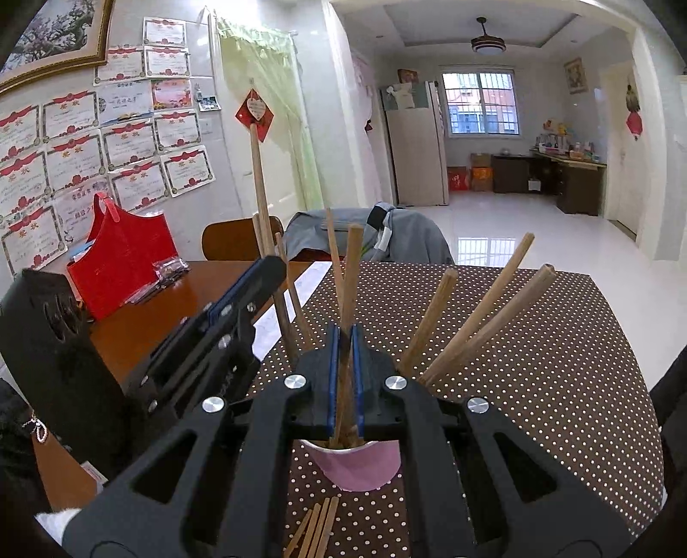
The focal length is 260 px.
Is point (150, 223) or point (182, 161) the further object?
point (182, 161)

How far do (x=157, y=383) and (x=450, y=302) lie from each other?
41.4 cm

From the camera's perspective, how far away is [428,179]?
3353 millimetres

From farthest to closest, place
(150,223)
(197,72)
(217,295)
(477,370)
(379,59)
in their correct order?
(379,59) → (197,72) → (150,223) → (217,295) → (477,370)

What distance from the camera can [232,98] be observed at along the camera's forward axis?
4.374 feet

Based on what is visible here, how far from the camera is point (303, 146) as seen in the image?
203.3cm

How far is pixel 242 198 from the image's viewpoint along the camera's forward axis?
142.7cm

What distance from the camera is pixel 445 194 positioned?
3367 mm

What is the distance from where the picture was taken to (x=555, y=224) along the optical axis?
7.623 ft

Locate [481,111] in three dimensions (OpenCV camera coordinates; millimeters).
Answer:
(2370, -2630, 3588)

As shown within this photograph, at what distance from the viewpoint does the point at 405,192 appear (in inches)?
139.26

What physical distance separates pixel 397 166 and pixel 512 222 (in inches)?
66.62

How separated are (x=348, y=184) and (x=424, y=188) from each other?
5.475 ft

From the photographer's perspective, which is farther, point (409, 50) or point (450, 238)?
point (409, 50)

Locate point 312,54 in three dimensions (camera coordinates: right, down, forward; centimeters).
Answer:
(-26.9, -177.5, 171.7)

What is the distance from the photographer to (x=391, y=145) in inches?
129.63

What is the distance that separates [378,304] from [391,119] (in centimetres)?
339.3

